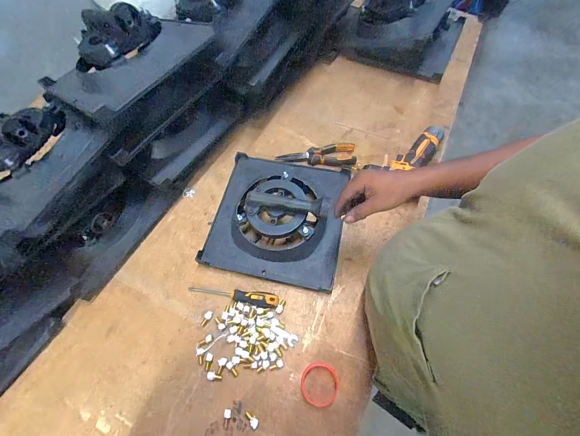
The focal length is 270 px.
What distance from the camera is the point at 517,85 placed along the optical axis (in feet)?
5.154

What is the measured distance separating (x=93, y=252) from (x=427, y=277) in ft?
2.173

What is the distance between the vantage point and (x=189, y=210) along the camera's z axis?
66.7cm

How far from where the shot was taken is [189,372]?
0.518 meters

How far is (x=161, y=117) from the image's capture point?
0.577 m

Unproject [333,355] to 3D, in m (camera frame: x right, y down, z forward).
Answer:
(0.083, 0.264, 0.513)

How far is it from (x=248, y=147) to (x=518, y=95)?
1.793 metres

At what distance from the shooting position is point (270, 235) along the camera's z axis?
55.6 centimetres

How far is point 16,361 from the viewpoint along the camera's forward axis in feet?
1.655

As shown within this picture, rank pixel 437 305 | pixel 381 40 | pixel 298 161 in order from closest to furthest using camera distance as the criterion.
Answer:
pixel 437 305
pixel 298 161
pixel 381 40

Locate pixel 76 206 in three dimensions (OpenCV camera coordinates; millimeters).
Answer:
(-437, -23, 545)

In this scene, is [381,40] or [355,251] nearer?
[355,251]

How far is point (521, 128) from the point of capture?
1683 mm

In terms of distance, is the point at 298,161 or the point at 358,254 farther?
the point at 298,161

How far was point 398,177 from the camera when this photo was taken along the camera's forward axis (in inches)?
16.42

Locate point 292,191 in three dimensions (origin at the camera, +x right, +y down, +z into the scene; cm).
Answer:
(0.5, -6.0, 60.3)

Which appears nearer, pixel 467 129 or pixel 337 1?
pixel 337 1

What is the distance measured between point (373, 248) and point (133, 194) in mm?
561

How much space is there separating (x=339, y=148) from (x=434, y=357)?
55.5cm

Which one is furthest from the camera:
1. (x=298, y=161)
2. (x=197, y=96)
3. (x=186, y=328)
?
(x=298, y=161)

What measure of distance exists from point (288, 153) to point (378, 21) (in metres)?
0.498

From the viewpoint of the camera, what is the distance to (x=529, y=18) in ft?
4.656

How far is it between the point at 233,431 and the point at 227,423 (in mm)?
16
